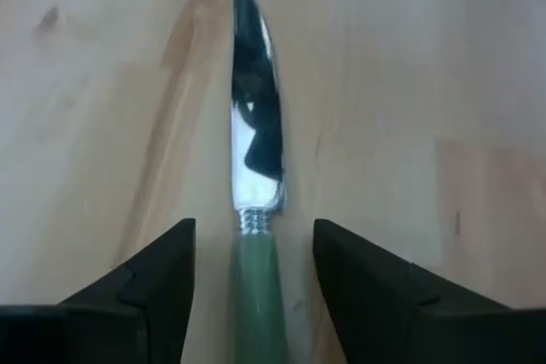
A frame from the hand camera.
viewer distance to the knife at [255, 180]	116 mm.
Cam-frame gripper up/down to face the knife at [255, 180]	Up.
